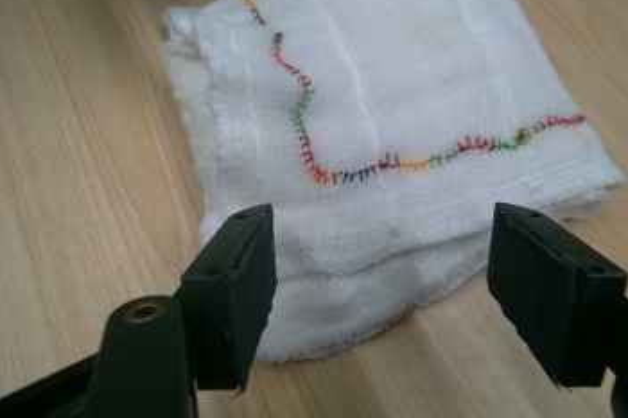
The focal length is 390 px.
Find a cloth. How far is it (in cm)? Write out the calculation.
Position in the image: (383, 115)
Edge pixels: (204, 204), (539, 44)
Size in pixels = sqrt((539 - 204)^2 + (204 - 44)^2) = 371 px
Actual size ≈ 13.7 cm
Distance = focal length * actual size / size in pixels = 390 * 13.7 / 371 = 14.4 cm
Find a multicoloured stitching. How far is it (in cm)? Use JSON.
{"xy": [474, 144], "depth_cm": 13.3}
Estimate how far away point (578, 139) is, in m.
0.137
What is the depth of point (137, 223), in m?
0.131
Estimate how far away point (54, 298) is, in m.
0.118
